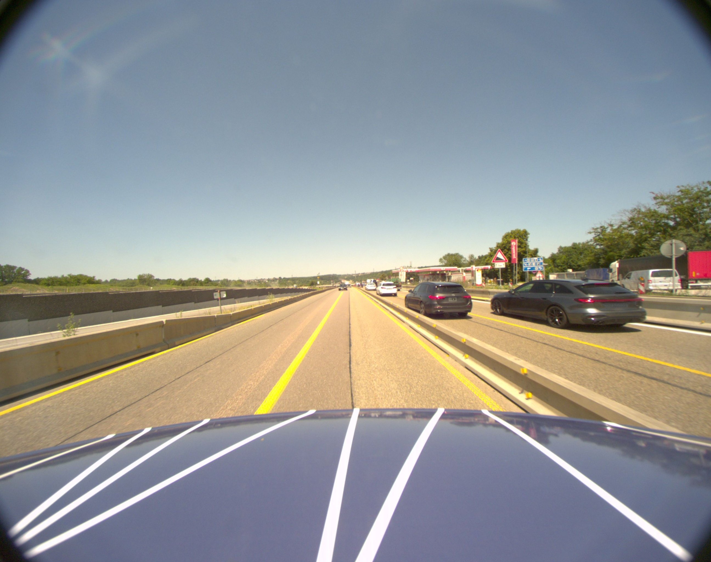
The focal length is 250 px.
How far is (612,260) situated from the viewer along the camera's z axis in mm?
44999

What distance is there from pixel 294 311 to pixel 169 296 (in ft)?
164

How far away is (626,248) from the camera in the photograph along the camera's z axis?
4122 cm

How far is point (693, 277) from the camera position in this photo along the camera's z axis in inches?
995

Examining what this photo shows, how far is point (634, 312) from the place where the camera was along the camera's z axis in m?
5.93

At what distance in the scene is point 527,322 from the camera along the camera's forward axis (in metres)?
9.13

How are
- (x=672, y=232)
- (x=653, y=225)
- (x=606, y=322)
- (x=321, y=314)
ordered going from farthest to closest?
1. (x=653, y=225)
2. (x=672, y=232)
3. (x=321, y=314)
4. (x=606, y=322)

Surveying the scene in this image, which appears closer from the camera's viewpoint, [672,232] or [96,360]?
[96,360]

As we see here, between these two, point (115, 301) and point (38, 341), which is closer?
point (38, 341)

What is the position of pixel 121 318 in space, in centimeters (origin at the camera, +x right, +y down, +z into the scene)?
(-3819, 566, 4050)

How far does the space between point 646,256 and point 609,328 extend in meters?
46.2

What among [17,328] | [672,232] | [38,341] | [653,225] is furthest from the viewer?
[653,225]

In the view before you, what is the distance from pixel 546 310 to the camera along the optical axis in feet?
25.0

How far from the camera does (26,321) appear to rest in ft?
94.6

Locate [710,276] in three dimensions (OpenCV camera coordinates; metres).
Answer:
(35.04, -0.76, 24.72)

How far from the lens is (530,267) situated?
38.5m

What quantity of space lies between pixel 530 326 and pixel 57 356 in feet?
38.9

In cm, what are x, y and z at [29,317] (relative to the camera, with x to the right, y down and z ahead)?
(-3849, 390, 2937)

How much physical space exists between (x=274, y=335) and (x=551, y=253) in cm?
8944

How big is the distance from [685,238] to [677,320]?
44824 mm

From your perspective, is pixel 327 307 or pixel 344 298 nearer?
pixel 327 307

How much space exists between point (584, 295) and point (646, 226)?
49.2 metres

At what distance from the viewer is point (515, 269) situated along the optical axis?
155ft
